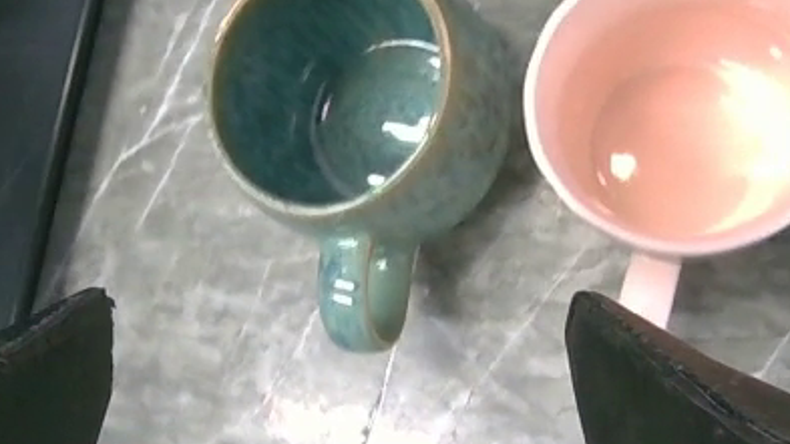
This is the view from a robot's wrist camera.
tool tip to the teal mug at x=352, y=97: 7.8 inches
